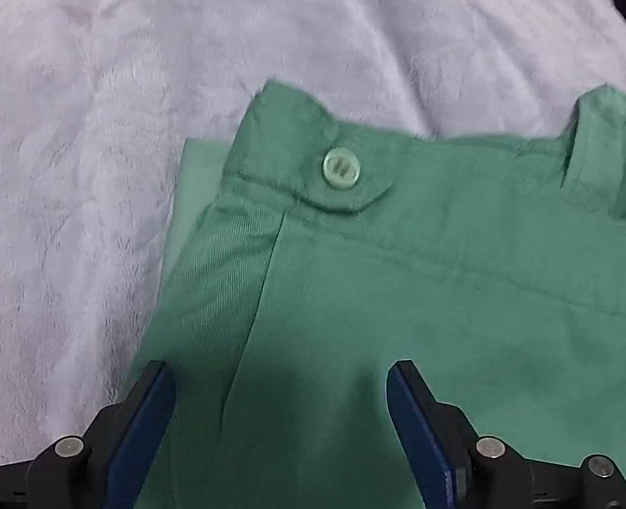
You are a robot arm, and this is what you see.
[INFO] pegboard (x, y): no pegboard visible
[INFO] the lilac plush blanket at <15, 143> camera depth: 16.2 cm
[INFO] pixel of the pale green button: <340, 163>
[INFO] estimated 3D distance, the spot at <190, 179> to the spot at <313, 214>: 5.3 cm
